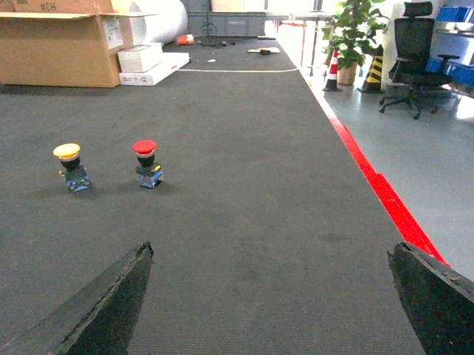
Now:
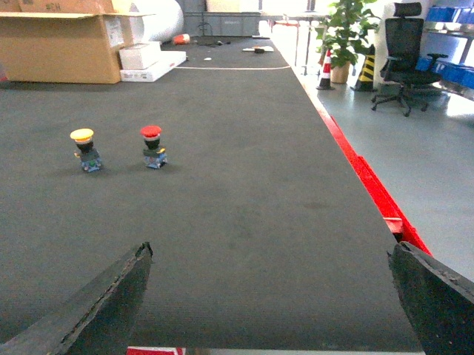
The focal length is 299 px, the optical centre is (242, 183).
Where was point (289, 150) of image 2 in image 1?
[299, 165]
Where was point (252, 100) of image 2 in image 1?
[258, 106]
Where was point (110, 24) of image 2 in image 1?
[108, 25]
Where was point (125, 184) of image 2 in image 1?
[115, 207]
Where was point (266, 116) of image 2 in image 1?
[274, 125]
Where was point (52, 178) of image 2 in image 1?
[34, 199]
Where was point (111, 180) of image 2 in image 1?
[99, 202]
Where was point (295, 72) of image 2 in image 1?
[303, 75]
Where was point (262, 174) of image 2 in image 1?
[270, 196]
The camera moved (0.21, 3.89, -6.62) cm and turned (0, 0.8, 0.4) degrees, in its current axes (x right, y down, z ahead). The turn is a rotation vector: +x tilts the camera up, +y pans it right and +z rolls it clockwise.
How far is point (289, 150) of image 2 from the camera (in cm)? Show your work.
Match in image 1: (299, 165)
Lens distortion: small
Without the rotation = (299, 165) rotated by (0, -0.8, -0.4) degrees = (295, 165)
Parallax in y = 165 − 150 = 15 px
Pixels from centre = 165 − 183 = -18 px
Depth = (focal length × move down − pixels from centre × move ahead) ÷ parallax = (299 × 3.89 − (-18) × (-6.62)) ÷ 15 = (1163.11 − 119.16) ÷ 15 = 1043.95 ÷ 15 = 69.6 cm
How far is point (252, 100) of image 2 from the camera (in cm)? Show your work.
Match in image 1: (258, 106)
Lens distortion: small
Without the rotation = (258, 106) rotated by (0, -0.8, -0.4) degrees = (253, 106)
Parallax in y = 106 − 100 = 6 px, too small to triangulate
Estimated depth ≈ 101.7 cm
